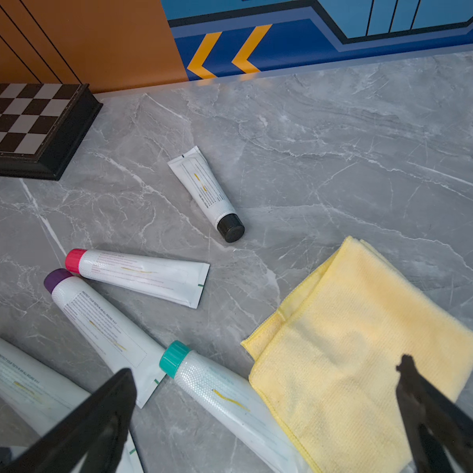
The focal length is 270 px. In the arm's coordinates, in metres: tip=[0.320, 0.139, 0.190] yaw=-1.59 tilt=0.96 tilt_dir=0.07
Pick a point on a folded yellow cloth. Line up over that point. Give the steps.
Folded yellow cloth: pixel (358, 340)
Going straight down, the gripper lands at: (289, 383)
Error right in the image: about 0.066 m
Error up in the image: about 0.034 m
Image right, in the arm's axes = (cos(yaw), sin(yaw)) = (cos(-1.59), sin(-1.59)) = (-0.019, -1.000)
Image up, in the arm's axes = (-sin(yaw), cos(yaw)) = (1.000, -0.019)
Move = error right * image right + error up * image up = 0.066 * (-0.019, -1.000) + 0.034 * (1.000, -0.019) = (0.033, -0.067) m
Goal = tip + move = (0.320, 0.139) + (0.033, -0.067) = (0.353, 0.072) m
Distance to move = sqrt(0.033^2 + (-0.067)^2) = 0.075 m
Lined up to begin with (within 0.02 m)? 0.075 >= 0.02, so no
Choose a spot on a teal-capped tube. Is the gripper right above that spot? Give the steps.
Teal-capped tube: pixel (223, 393)
Going straight down, the gripper lands at: (289, 383)
Error right in the image: about -0.058 m
Error up in the image: about -0.007 m
Image right, in the arm's axes = (cos(yaw), sin(yaw)) = (cos(-1.59), sin(-1.59)) = (-0.019, -1.000)
Image up, in the arm's axes = (-sin(yaw), cos(yaw)) = (1.000, -0.019)
Move = error right * image right + error up * image up = -0.058 * (-0.019, -1.000) + (-0.007) * (1.000, -0.019) = (-0.006, 0.058) m
Goal = tip + move = (0.320, 0.139) + (-0.006, 0.058) = (0.314, 0.197) m
Distance to move = sqrt((-0.006)^2 + 0.058^2) = 0.058 m
Lined up (within 0.02 m)? 0.058 >= 0.02, so no
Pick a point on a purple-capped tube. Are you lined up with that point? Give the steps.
Purple-capped tube: pixel (101, 323)
Going straight down, the gripper lands at: (289, 383)
Error right in the image: about -0.196 m
Error up in the image: about 0.050 m
Image right, in the arm's axes = (cos(yaw), sin(yaw)) = (cos(-1.59), sin(-1.59)) = (-0.019, -1.000)
Image up, in the arm's axes = (-sin(yaw), cos(yaw)) = (1.000, -0.019)
Move = error right * image right + error up * image up = -0.196 * (-0.019, -1.000) + 0.050 * (1.000, -0.019) = (0.054, 0.195) m
Goal = tip + move = (0.320, 0.139) + (0.054, 0.195) = (0.374, 0.334) m
Distance to move = sqrt(0.054^2 + 0.195^2) = 0.202 m
Lined up (within 0.02 m)? 0.202 >= 0.02, so no
